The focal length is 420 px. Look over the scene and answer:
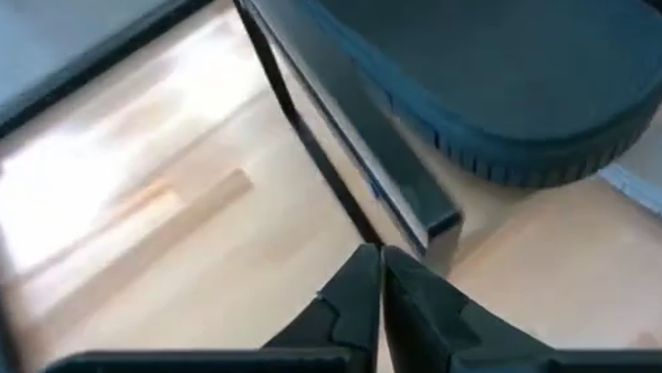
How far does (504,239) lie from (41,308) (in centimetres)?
34.2

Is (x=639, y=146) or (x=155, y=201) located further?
(x=155, y=201)

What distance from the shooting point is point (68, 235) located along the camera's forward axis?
34.3cm

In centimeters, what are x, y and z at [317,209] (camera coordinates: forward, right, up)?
(31.3, -1.0, -1.7)

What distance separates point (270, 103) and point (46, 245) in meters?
0.215

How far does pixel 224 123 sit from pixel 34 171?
0.178 m

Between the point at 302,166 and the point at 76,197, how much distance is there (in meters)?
0.196

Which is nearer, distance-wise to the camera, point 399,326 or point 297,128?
point 399,326

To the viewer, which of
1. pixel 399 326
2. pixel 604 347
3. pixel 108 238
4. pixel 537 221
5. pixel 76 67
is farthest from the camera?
pixel 76 67

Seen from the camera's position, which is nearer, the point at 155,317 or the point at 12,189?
the point at 155,317

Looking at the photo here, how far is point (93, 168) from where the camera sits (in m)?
0.368

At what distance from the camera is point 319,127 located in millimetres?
343

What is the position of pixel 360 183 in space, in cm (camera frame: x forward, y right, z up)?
(31.5, 2.2, 0.2)

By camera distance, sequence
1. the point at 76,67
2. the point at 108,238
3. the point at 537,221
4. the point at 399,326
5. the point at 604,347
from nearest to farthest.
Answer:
the point at 399,326
the point at 604,347
the point at 537,221
the point at 108,238
the point at 76,67

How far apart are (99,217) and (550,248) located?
33.9 cm

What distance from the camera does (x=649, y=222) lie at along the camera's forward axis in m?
0.264

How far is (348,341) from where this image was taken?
0.197 ft

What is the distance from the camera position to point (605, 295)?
25.2cm

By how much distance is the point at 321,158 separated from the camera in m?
0.331

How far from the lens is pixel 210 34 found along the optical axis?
16.27 inches

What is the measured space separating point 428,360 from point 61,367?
0.050 m

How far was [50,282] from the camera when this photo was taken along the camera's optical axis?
0.327 m

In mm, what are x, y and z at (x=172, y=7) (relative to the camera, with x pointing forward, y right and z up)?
(428, -159, 181)
